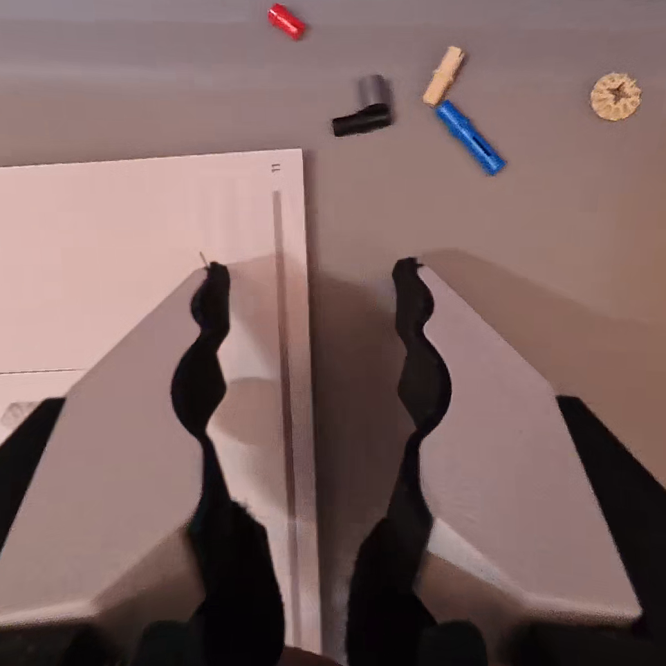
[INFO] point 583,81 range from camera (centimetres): 15.7
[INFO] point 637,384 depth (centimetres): 15.4
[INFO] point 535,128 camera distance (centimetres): 15.7
